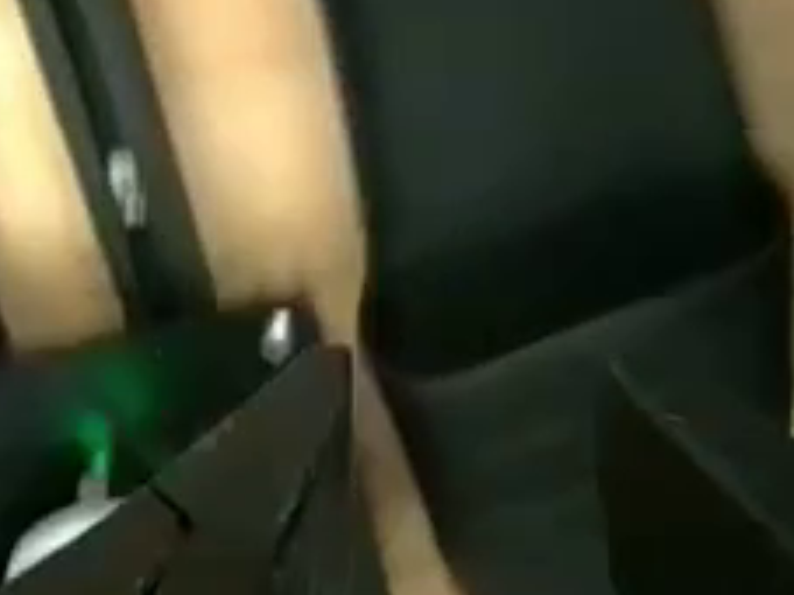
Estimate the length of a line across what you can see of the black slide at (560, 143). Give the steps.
True size ≈ 8.7 cm
Edges: (359, 173), (740, 118)
Size in the image = √((740 - 359)² + (173 - 118)²) = 385 px
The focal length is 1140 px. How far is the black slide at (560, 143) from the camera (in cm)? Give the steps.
Depth = focal length × true size / size in the image = 1140 × 8.7 / 385 = 25.8 cm
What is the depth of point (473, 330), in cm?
25.1
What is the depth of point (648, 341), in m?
0.235
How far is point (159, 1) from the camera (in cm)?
25.5
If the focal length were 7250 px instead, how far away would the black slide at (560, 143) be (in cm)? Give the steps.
Depth = focal length × true size / size in the image = 7250 × 8.7 / 385 = 163.8 cm
